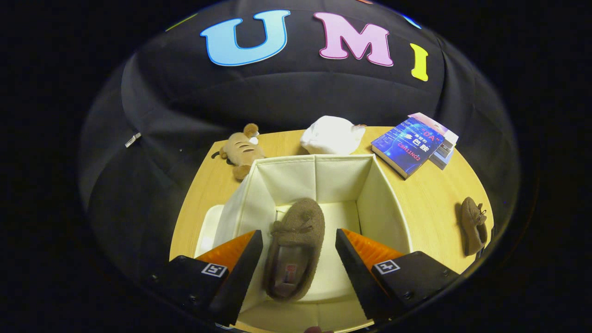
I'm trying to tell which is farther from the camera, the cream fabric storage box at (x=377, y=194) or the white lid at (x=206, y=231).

the white lid

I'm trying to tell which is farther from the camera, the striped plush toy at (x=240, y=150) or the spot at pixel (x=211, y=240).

the striped plush toy at (x=240, y=150)

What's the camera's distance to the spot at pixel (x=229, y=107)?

52.6 cm

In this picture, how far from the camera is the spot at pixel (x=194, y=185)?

42.6 cm

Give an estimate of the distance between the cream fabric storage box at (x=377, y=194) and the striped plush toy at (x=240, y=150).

40.3 cm

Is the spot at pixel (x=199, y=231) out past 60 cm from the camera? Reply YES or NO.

NO

